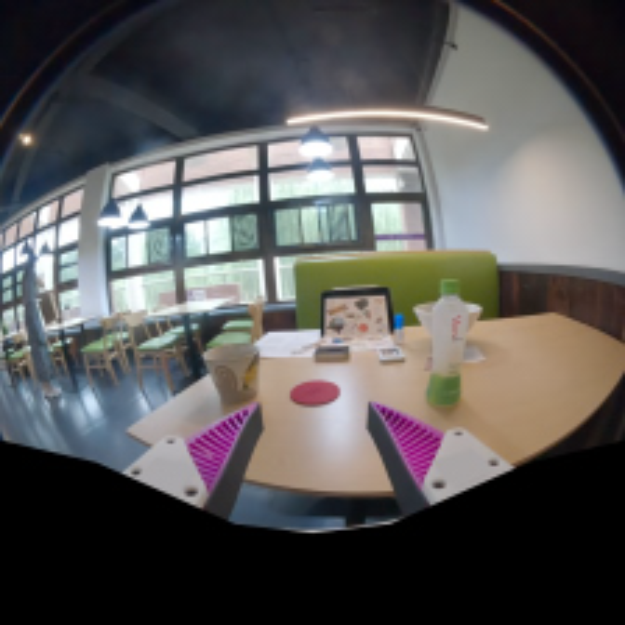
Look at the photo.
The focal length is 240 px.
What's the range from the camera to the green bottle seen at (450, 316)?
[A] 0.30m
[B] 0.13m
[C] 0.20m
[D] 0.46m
[A] 0.30m
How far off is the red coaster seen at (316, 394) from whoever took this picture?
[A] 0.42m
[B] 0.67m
[A] 0.42m
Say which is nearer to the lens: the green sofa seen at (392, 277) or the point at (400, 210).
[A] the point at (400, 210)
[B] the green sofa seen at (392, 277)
[B] the green sofa seen at (392, 277)
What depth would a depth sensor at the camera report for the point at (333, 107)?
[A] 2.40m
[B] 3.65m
[A] 2.40m
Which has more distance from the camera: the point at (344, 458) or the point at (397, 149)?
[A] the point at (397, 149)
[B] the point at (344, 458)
[A] the point at (397, 149)
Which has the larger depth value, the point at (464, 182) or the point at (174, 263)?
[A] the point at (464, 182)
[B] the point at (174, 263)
[B] the point at (174, 263)
